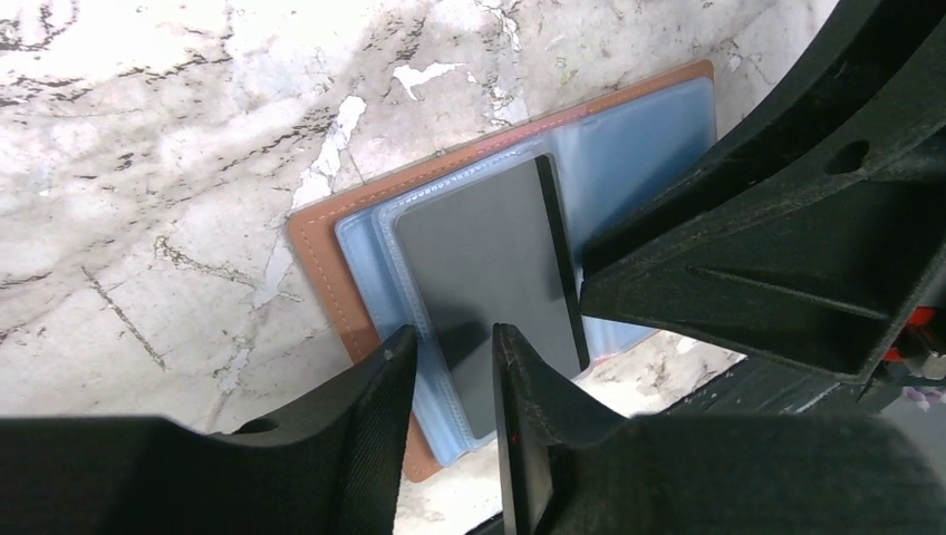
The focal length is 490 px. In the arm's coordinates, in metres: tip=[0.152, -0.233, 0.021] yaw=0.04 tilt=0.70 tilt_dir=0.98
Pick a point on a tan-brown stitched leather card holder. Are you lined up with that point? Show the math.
Tan-brown stitched leather card holder: pixel (316, 262)
Spot straight below the gripper: (442, 322)
Gap right in the picture ≈ -0.037 m
Gap up in the picture ≈ 0.025 m
Picture right, in the arm's axes = (cos(yaw), sin(yaw)) = (cos(0.04), sin(0.04)) = (0.999, 0.040)
Picture up, in the arm's axes = (-sin(yaw), cos(yaw)) = (-0.040, 0.999)
Move = gap right × picture right + gap up × picture up = -0.037 × (0.999, 0.040) + 0.025 × (-0.040, 0.999) = (-0.038, 0.023) m
Target = tip + move = (0.152, -0.233) + (-0.038, 0.023) = (0.114, -0.210) m
Distance to move = √((-0.038)² + 0.023²) = 0.044 m
Lined up (within 0.02 m)? 0.044 ≥ 0.02, so no
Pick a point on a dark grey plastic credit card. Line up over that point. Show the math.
Dark grey plastic credit card: pixel (480, 268)
Spot straight below the gripper: (442, 322)
Gap right in the picture ≈ 0.014 m
Gap up in the picture ≈ 0.016 m
Picture right, in the arm's axes = (cos(yaw), sin(yaw)) = (cos(0.04), sin(0.04)) = (0.999, 0.040)
Picture up, in the arm's axes = (-sin(yaw), cos(yaw)) = (-0.040, 0.999)
Move = gap right × picture right + gap up × picture up = 0.014 × (0.999, 0.040) + 0.016 × (-0.040, 0.999) = (0.013, 0.017) m
Target = tip + move = (0.152, -0.233) + (0.013, 0.017) = (0.165, -0.216) m
Distance to move = √(0.013² + 0.017²) = 0.021 m
Lined up before moving (within 0.02 m)? 0.021 ≥ 0.02, so no
